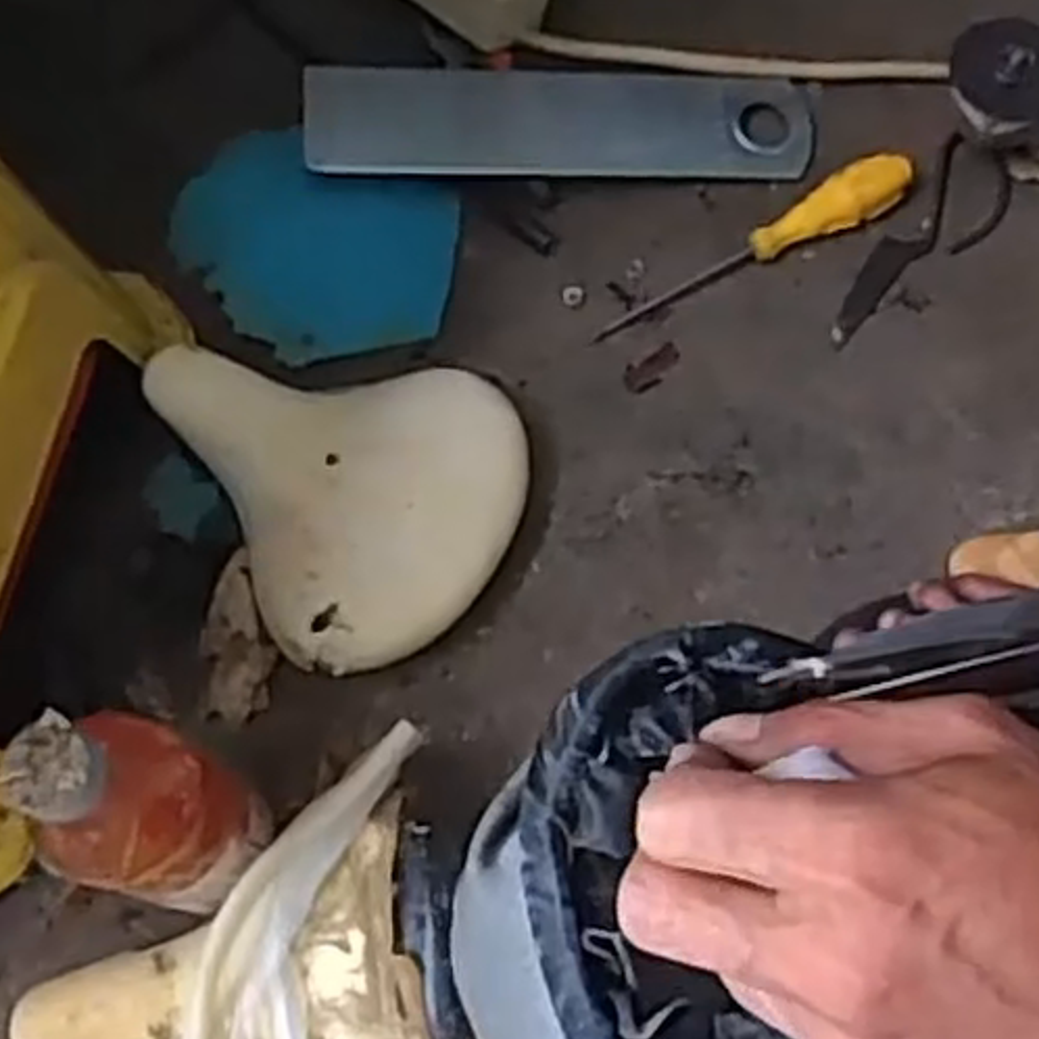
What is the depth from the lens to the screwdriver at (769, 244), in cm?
81.3
